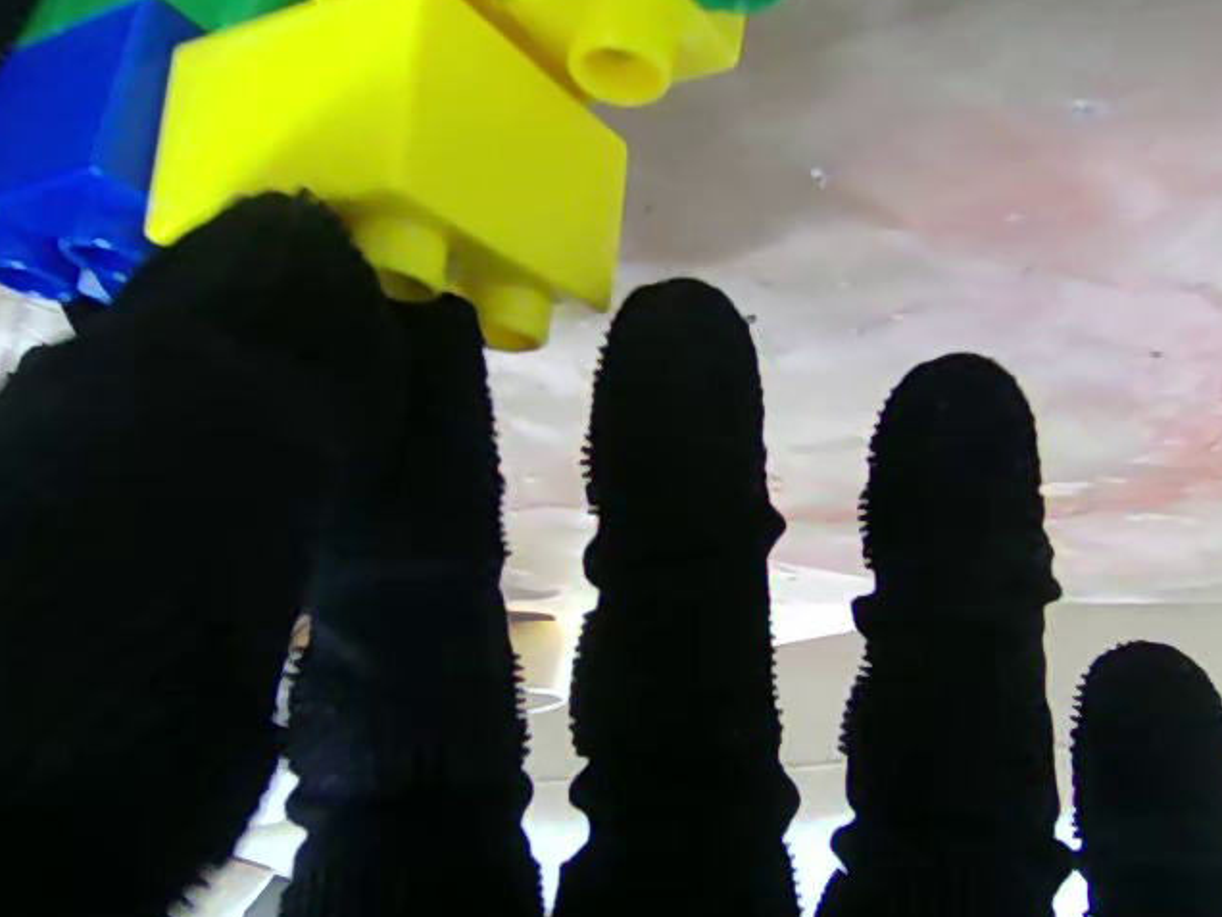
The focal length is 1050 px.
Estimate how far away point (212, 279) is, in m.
0.072
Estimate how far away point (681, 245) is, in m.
0.178
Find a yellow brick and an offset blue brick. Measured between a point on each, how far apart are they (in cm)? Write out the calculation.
Yellow brick: pixel (366, 102), depth ≈ 9.1 cm
Offset blue brick: pixel (41, 198), depth ≈ 11.1 cm
Difference in the image plane ≈ 4.0 cm
Depth difference = 11.1 − 9.1 = 2.0 cm
Total distance = √(difference in the image plane² + depth difference²) = √(4.0² + 2.0²) = 4.5 cm
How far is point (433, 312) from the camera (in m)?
0.105
